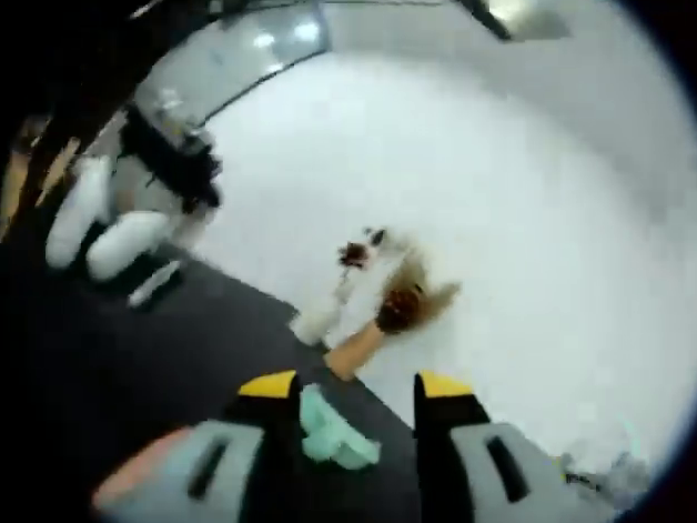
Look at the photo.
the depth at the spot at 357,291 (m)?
0.678
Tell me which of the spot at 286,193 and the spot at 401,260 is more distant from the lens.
spot at 286,193
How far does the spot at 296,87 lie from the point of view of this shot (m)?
1.307
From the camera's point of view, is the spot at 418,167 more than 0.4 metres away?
Yes
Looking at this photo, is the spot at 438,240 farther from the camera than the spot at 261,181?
No
